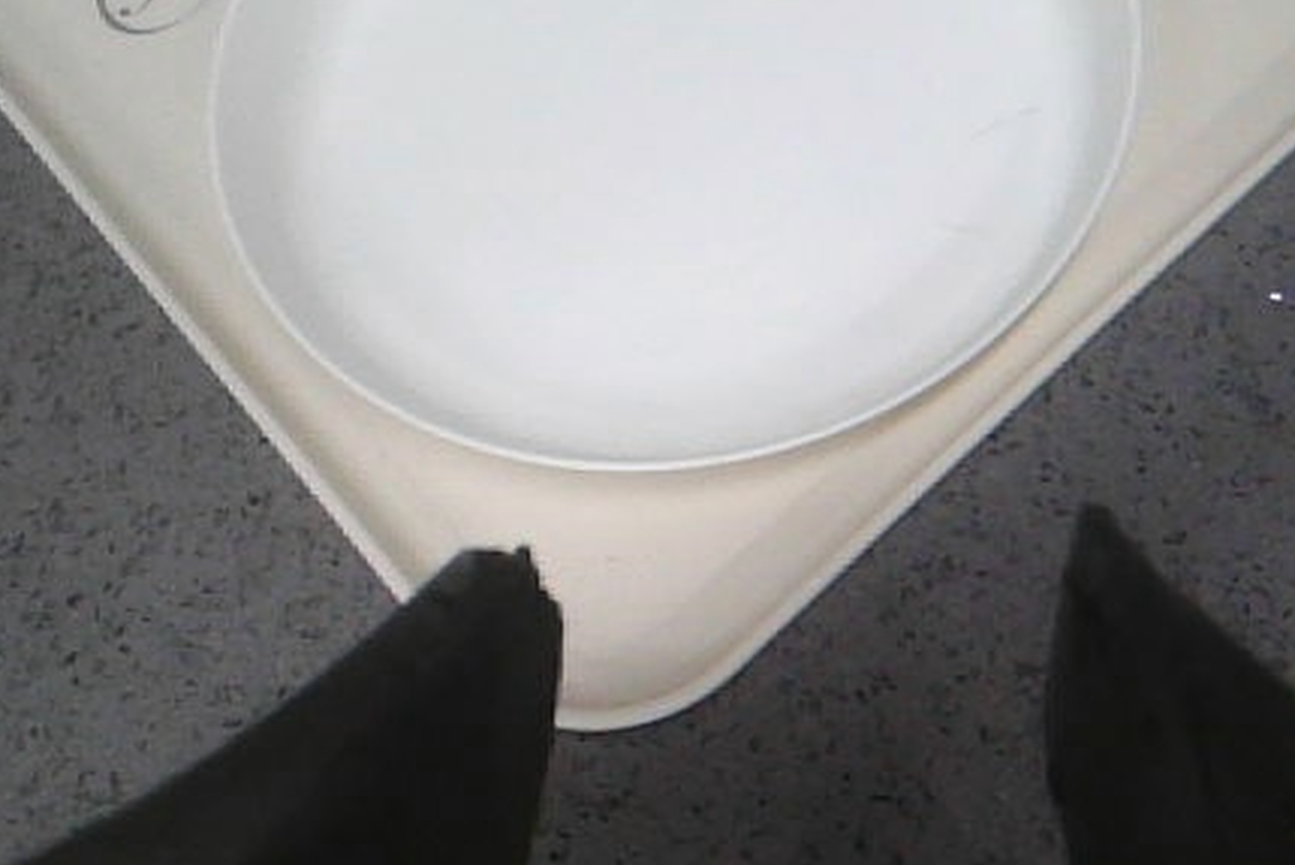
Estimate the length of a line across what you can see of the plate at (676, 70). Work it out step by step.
True span ≈ 18.2 cm
Edges: (215, 84), (1133, 84)
Span in the image = 1133 − 215 = 918 px
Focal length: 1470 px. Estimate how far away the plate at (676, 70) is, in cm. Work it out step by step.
Distance from the camera = focal length × true span / span in the image = 1470 × 18.2 / 918 = 29.1 cm
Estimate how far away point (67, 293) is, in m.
0.304
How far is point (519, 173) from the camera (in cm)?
30.3
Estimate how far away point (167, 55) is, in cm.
32.8
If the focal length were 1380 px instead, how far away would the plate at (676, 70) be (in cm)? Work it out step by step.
Distance from the camera = focal length × true span / span in the image = 1380 × 18.2 / 918 = 27.4 cm
